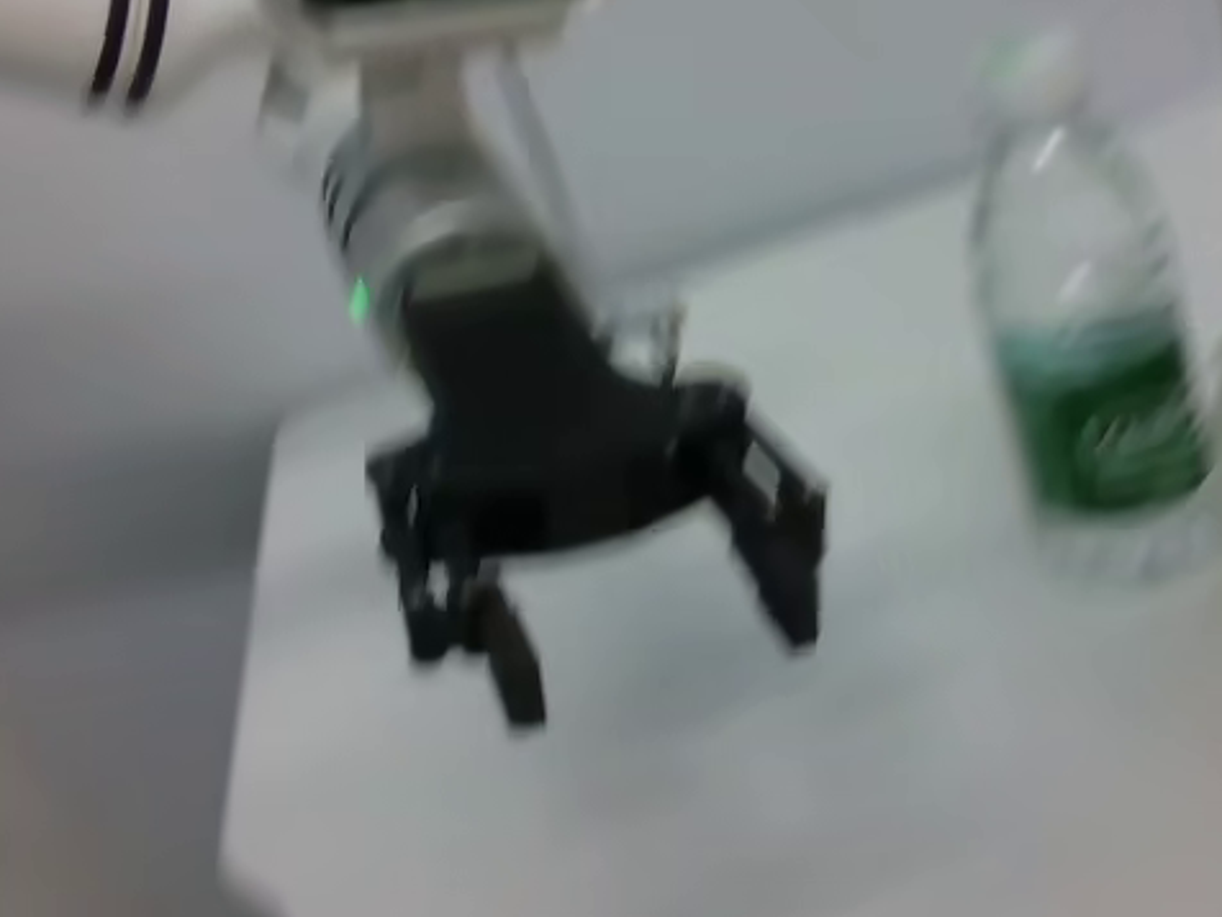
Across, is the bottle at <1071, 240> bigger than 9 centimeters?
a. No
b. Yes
a
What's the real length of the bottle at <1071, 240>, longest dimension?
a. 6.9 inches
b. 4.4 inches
a
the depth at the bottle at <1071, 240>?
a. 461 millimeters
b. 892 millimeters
a
